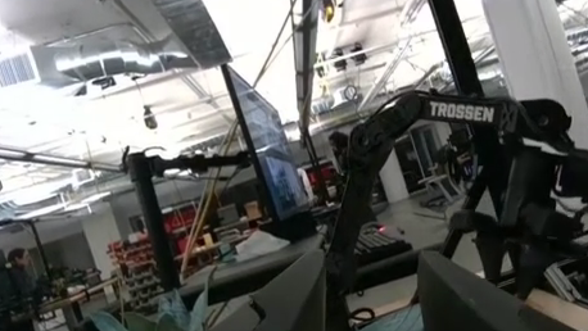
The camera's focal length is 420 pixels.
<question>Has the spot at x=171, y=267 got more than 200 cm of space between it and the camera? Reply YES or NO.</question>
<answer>NO</answer>
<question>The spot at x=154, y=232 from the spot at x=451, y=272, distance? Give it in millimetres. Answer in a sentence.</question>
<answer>The spot at x=451, y=272 lies at a distance from the spot at x=154, y=232 of about 1054 mm.</answer>
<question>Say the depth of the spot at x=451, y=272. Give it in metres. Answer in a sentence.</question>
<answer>In camera coordinates, the spot at x=451, y=272 has a depth of 0.085 m.</answer>
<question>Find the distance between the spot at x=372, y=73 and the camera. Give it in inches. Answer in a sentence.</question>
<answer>The spot at x=372, y=73 lies at roughly 194.7 in from the camera.</answer>
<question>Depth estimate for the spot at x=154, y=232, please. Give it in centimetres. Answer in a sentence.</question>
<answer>The spot at x=154, y=232 lies at roughly 105.8 cm from the camera.</answer>
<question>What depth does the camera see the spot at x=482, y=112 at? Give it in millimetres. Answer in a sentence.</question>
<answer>From the lens, the spot at x=482, y=112 is about 565 mm away.</answer>
